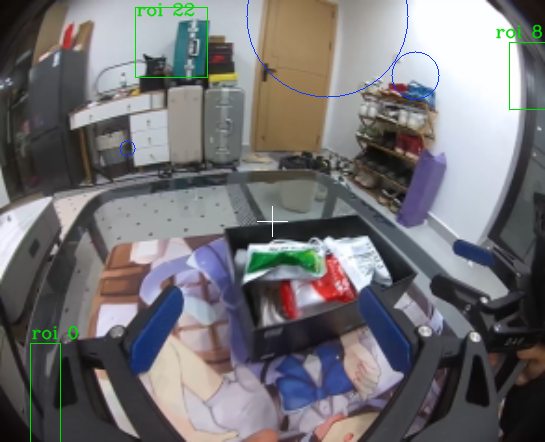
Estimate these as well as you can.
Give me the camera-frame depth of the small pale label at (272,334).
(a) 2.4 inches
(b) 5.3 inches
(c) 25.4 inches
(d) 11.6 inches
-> b
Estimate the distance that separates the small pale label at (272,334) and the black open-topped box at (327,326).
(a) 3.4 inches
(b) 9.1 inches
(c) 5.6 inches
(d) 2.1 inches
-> d
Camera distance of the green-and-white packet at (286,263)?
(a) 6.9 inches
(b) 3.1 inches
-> a
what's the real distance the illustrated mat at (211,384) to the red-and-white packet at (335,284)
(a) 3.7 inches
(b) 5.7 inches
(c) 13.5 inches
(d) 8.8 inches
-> b
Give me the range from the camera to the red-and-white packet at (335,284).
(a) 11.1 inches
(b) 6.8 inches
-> b
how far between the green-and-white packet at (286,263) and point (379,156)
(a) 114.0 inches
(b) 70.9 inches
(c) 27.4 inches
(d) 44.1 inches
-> b
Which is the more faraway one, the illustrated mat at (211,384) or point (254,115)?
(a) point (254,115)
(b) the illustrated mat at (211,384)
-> a
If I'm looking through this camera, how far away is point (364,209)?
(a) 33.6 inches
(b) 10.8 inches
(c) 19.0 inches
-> c
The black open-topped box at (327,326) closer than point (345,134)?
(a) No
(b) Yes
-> b
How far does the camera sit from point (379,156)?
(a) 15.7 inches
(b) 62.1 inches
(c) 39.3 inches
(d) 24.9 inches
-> b
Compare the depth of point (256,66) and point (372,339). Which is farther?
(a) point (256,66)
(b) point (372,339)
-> a
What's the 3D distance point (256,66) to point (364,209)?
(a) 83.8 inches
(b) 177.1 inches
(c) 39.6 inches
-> a
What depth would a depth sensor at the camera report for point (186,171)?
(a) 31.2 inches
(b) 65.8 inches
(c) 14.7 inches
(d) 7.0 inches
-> b
